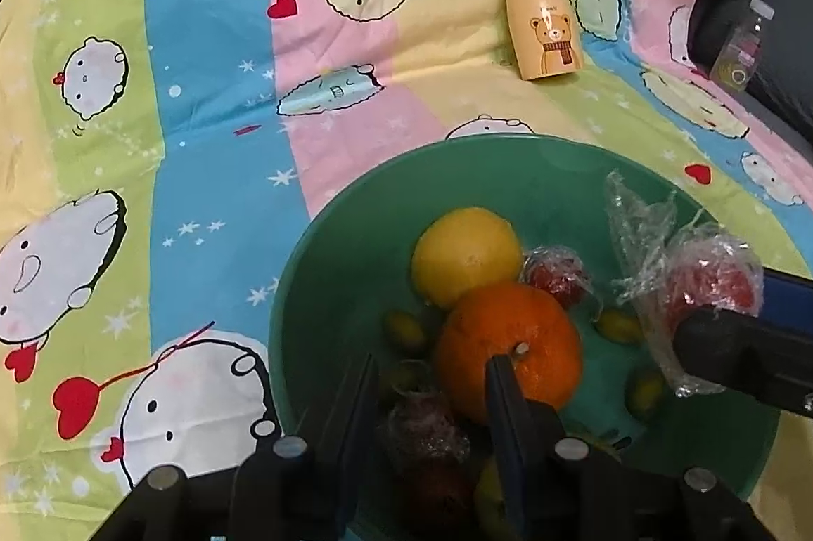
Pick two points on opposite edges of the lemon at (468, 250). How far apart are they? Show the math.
Physical span ~ 5.8 cm
Edge pixels: (411, 278), (514, 230)
Span in pixels = sqrt((514 - 411)**2 + (278 - 230)**2) = 114 px
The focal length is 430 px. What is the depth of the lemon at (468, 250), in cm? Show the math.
Distance from the camera = focal length * physical span / span in pixels = 430 * 5.8 / 114 = 21.9 cm
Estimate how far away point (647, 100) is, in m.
0.41
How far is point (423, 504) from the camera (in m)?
0.15
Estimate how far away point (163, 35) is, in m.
0.29
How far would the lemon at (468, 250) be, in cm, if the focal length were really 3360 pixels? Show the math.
Distance from the camera = focal length * physical span / span in pixels = 3360 * 5.8 / 114 = 170.9 cm
